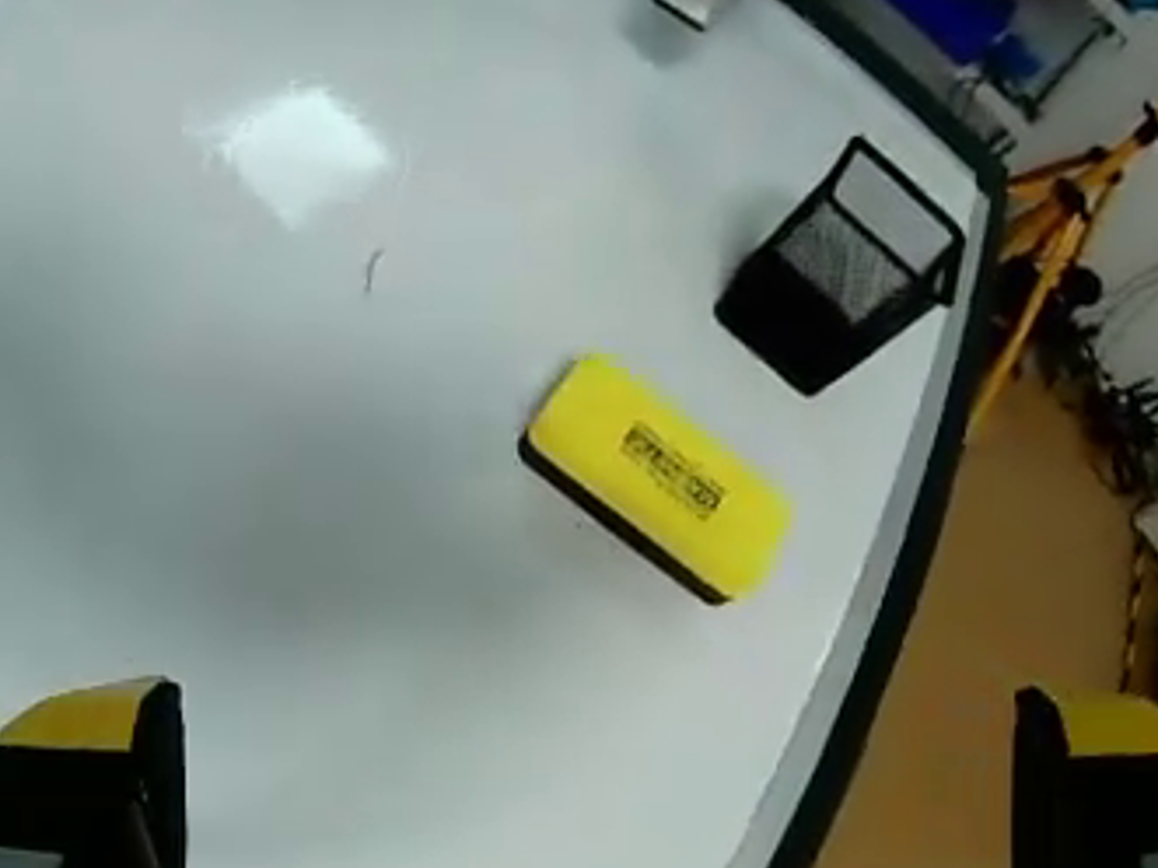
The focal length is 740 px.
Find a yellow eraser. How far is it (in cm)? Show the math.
Location: (606, 439)
Endpoints: (549, 396), (771, 566)
Apparent size = √((771 − 549)² + (566 − 396)²) = 280 px
Real size ≈ 11.1 cm
Depth = focal length × real size ÷ apparent size = 740 × 11.1 ÷ 280 = 29.3 cm
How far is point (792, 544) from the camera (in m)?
0.326
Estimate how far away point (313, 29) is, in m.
0.359
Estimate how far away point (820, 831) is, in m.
0.263
